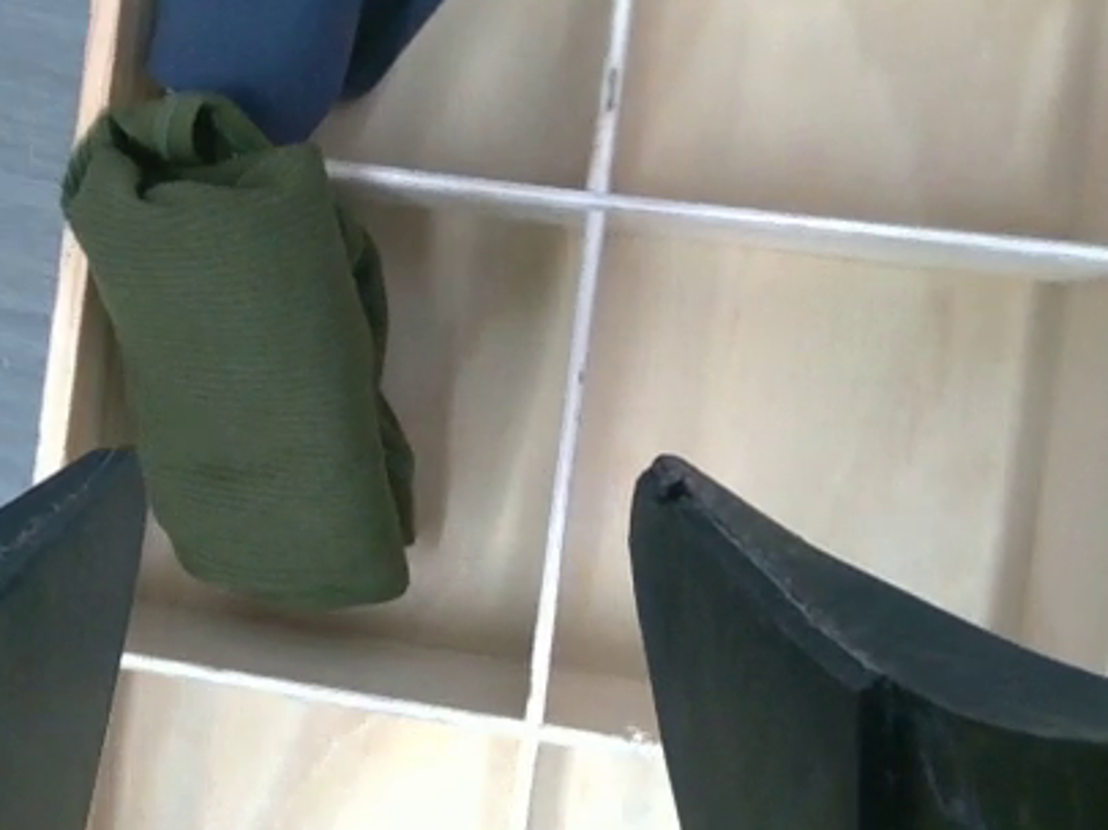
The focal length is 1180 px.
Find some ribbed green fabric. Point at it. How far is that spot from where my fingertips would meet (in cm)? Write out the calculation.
Where the fingertips would meet: pixel (376, 477), depth ≈ 14.9 cm
Ribbed green fabric: pixel (233, 263), depth ≈ 22.5 cm
Ahead = object depth - fingertip depth = 22.5 - 14.9 = 7.6 cm
Right of the fingertips ≈ -2.9 cm
Down from the fingertips ≈ -3.1 cm
Distance = √(ahead² + right² + down²) = √(7.6² + (-2.9)² + (-3.1)²) = 8.7 cm
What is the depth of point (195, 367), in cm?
23.7
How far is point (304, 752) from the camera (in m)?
0.291
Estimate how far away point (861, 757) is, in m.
0.077
